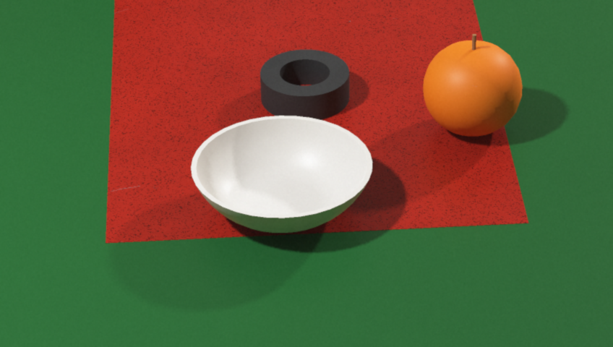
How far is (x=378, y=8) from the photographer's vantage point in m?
1.42

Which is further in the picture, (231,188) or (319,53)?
(319,53)

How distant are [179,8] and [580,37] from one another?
275 mm

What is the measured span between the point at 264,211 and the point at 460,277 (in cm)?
12.7

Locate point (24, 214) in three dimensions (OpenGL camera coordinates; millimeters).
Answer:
(-167, -24, -1226)

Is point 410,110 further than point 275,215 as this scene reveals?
Yes

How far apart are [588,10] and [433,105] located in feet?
0.65

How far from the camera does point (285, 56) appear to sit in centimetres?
133.3

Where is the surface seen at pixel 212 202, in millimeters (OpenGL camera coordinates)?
(-53, -16, -1183)

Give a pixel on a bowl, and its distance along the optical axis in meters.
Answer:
(282, 172), 1.249 meters

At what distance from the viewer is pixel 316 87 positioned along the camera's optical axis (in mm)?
1301

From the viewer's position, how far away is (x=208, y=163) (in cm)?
122.9

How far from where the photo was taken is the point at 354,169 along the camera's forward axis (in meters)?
1.23

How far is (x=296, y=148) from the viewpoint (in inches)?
49.33

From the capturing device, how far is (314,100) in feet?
4.25

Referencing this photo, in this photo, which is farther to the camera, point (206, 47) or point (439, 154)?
point (206, 47)

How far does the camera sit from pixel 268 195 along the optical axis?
4.038 ft

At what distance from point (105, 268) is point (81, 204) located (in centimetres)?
6.7
